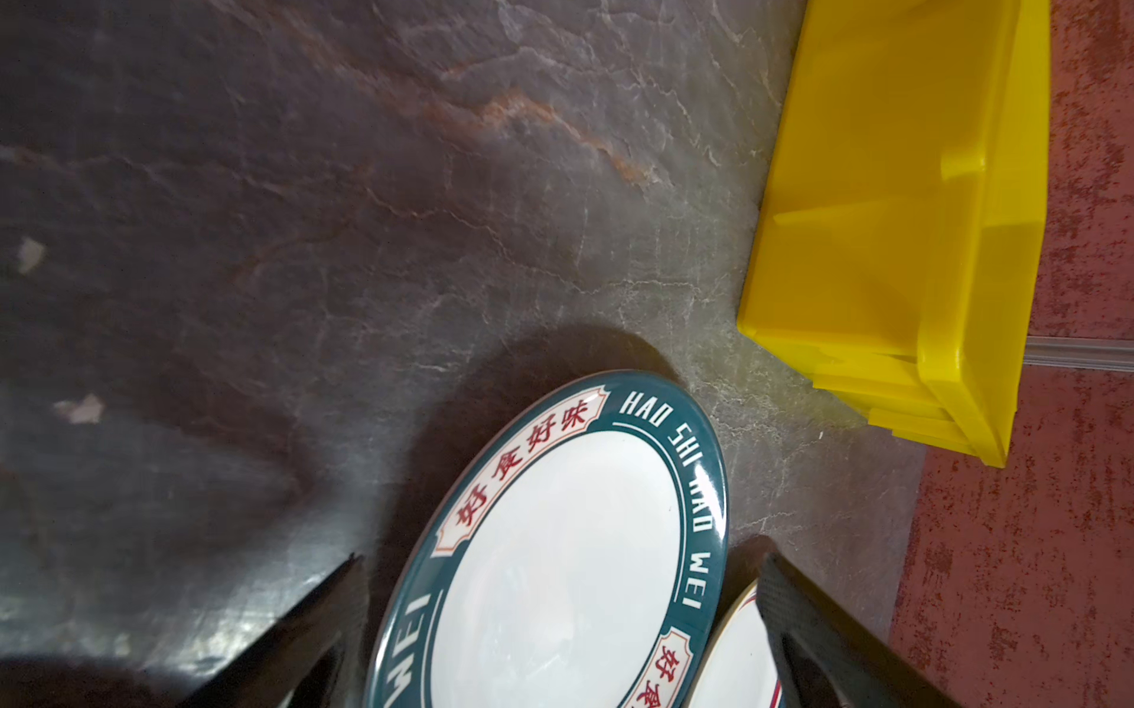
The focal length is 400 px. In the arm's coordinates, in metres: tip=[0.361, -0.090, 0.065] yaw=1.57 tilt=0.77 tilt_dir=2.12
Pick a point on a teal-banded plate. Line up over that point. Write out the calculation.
Teal-banded plate: pixel (557, 596)
Where the gripper would land: (479, 508)
Offset right in the image ~ 0.037 m
Offset up in the image ~ -0.050 m
Image right, in the arm's axes = (cos(yaw), sin(yaw)) = (cos(1.57), sin(1.57)) = (0.001, 1.000)
Image up, in the arm's axes = (-sin(yaw), cos(yaw)) = (-1.000, 0.001)
Move = offset right * image right + offset up * image up = 0.037 * (0.001, 1.000) + (-0.050) * (-1.000, 0.001) = (0.050, 0.037) m
Target = tip + move = (0.361, -0.090) + (0.050, 0.037) = (0.411, -0.053) m
Distance to move = sqrt(0.050**2 + 0.037**2) = 0.062 m
Lined up already (within 0.02 m)? 0.062 >= 0.02, so no
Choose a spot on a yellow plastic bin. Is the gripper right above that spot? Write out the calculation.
Yellow plastic bin: pixel (892, 284)
Where the gripper would land: (479, 508)
Offset right in the image ~ 0.168 m
Offset up in the image ~ 0.069 m
Image right, in the arm's axes = (cos(yaw), sin(yaw)) = (cos(1.57), sin(1.57)) = (0.001, 1.000)
Image up, in the arm's axes = (-sin(yaw), cos(yaw)) = (-1.000, 0.001)
Move = offset right * image right + offset up * image up = 0.168 * (0.001, 1.000) + 0.069 * (-1.000, 0.001) = (-0.069, 0.168) m
Target = tip + move = (0.361, -0.090) + (-0.069, 0.168) = (0.292, 0.078) m
Distance to move = sqrt((-0.069)**2 + 0.168**2) = 0.182 m
Lined up (within 0.02 m)? 0.182 >= 0.02, so no
